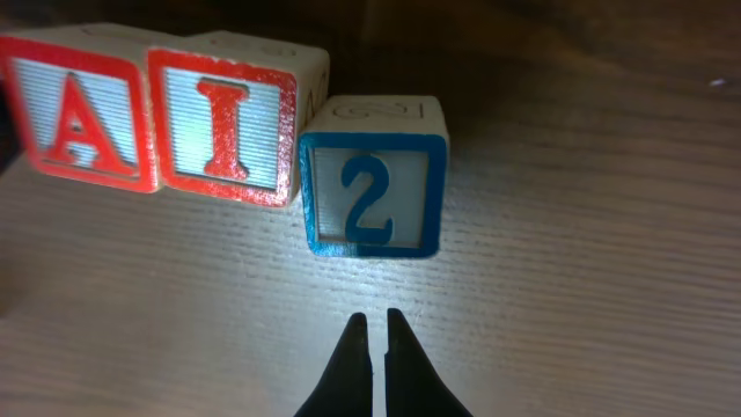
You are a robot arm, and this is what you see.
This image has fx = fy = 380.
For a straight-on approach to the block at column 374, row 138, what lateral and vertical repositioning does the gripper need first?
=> Relative to where the gripper currently aims, the block at column 374, row 138 lies 0.2cm right and 5.3cm up.
